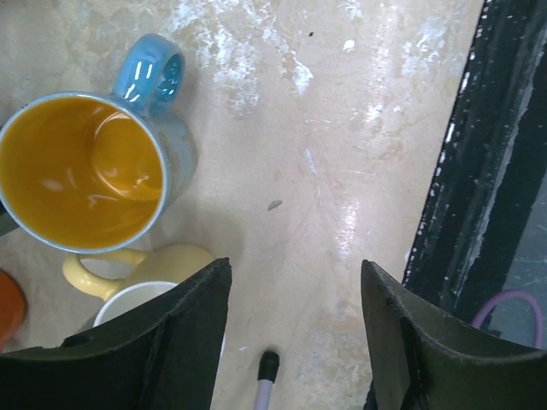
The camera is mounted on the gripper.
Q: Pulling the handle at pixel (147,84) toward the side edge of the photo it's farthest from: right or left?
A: right
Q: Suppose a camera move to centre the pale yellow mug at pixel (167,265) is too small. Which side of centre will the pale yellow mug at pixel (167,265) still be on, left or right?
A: left
